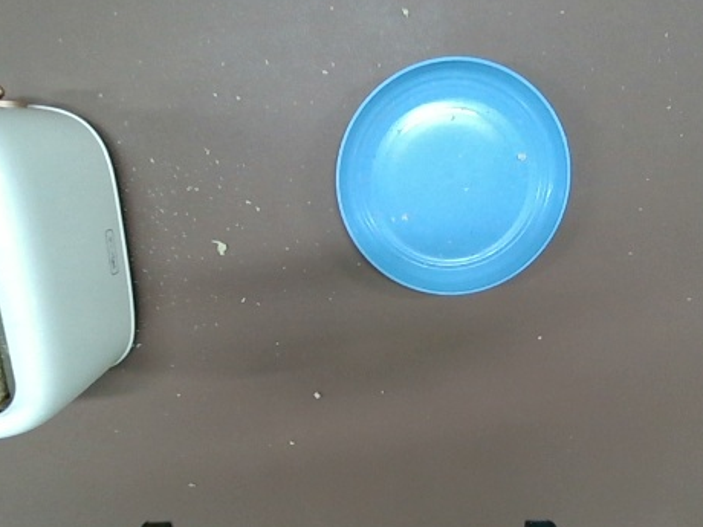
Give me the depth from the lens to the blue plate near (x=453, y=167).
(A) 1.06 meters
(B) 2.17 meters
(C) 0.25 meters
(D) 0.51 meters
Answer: D
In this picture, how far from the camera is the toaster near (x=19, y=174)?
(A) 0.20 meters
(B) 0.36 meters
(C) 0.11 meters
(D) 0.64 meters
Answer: B
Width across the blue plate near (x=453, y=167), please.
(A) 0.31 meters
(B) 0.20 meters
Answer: B
